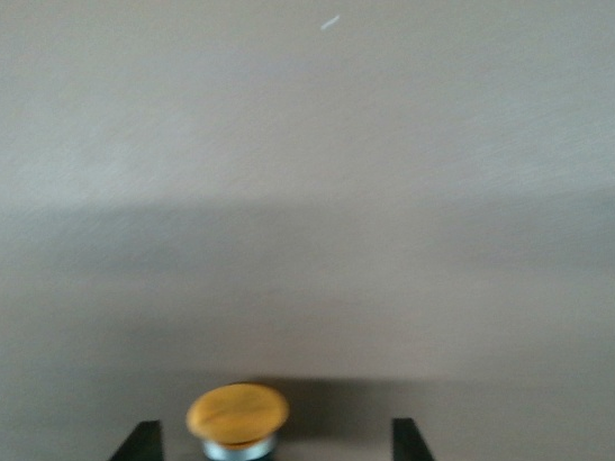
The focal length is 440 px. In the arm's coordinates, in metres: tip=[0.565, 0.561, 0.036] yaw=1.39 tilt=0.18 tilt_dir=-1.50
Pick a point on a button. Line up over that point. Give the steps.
Button: at (236, 450)
Spot straight below the gripper: (288, 406)
Offset right in the picture ≈ -0.016 m
Offset up in the picture ≈ -0.011 m
Picture right, in the arm's axes = (cos(yaw), sin(yaw)) = (cos(1.39), sin(1.39)) = (0.180, 0.984)
Picture up, in the arm's axes = (-sin(yaw), cos(yaw)) = (-0.984, 0.180)
Move = offset right · picture right + offset up · picture up = -0.016 · (0.180, 0.984) + (-0.011) · (-0.984, 0.180) = (0.008, -0.018) m
New position = tip + move = (0.565, 0.561) + (0.008, -0.018) = (0.573, 0.543) m
Length of the move = √(0.008² + (-0.018)²) = 0.01970 m
Lined up before moving (within 0.02 m)? 0.01970 < 0.02, so yes
